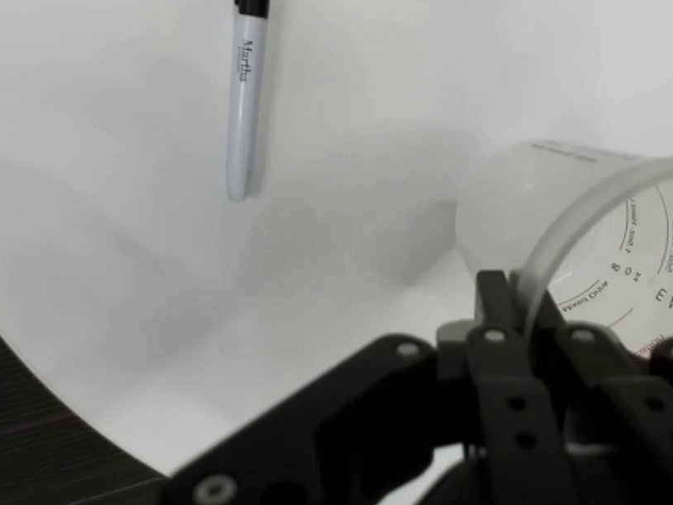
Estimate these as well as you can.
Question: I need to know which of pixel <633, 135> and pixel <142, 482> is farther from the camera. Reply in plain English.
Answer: Pixel <142, 482>.

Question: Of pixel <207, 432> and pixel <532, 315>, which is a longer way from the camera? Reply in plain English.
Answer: Pixel <207, 432>, it's more distant.

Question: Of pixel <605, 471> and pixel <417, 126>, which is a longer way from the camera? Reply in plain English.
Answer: Pixel <417, 126> is deeper.

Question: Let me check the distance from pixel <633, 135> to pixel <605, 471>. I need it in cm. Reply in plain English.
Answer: Close to 30.9 centimetres.

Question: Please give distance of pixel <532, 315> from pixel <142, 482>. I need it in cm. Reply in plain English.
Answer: Roughly 128.8 centimetres in a straight line.

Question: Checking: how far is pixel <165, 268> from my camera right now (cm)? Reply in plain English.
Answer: Depth: 32.5 centimetres.

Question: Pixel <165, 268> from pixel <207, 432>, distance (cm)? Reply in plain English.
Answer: That's roughly 10.5 centimetres.

